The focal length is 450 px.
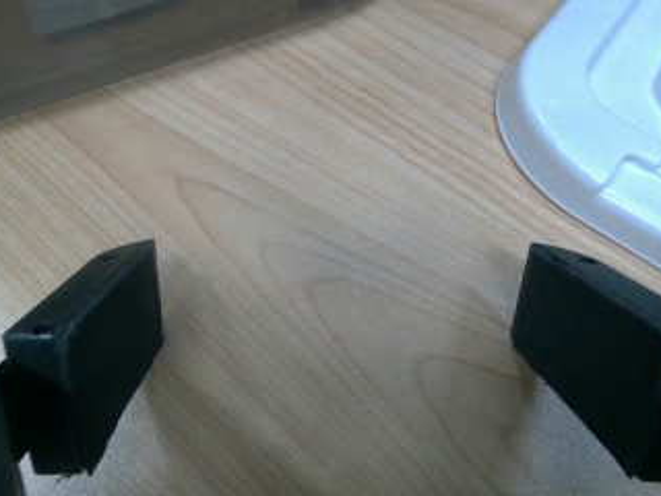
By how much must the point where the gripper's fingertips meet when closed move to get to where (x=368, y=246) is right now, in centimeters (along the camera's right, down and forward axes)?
(1.0, -0.7, 0.0)

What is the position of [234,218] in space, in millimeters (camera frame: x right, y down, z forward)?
(-25, -8, 114)

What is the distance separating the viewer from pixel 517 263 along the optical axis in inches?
4.48

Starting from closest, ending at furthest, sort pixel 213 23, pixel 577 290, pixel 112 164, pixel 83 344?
pixel 83 344, pixel 577 290, pixel 112 164, pixel 213 23

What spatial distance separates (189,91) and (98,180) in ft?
0.129

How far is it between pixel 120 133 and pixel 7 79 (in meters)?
0.042

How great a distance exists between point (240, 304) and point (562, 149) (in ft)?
0.290

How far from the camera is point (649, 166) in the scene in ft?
0.381

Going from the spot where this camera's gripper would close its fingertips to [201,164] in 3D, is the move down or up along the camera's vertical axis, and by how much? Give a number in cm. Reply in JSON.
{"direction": "up", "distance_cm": 2.9}

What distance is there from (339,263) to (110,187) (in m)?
0.065

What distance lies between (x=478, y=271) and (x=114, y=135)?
0.345ft

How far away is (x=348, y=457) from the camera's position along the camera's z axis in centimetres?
9.0

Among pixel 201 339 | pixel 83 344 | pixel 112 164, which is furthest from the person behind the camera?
pixel 112 164

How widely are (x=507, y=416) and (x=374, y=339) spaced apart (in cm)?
3.1

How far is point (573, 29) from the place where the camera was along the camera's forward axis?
139 millimetres

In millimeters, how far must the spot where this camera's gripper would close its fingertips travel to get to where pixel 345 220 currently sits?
15

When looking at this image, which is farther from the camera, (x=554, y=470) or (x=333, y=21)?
(x=333, y=21)

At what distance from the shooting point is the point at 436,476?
0.090 meters

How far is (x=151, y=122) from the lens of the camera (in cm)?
12.7

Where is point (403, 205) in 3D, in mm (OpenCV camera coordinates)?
(19, -11, 119)

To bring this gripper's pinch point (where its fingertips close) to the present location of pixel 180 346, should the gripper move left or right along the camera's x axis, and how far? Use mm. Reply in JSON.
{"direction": "left", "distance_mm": 33}

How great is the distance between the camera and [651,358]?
2.55 inches

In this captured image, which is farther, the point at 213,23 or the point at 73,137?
the point at 213,23

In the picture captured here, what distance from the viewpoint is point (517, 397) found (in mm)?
98

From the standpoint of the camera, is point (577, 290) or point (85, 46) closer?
point (577, 290)

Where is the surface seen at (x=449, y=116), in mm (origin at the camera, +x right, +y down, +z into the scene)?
(35, -39, 135)

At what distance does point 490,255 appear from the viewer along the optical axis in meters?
0.114
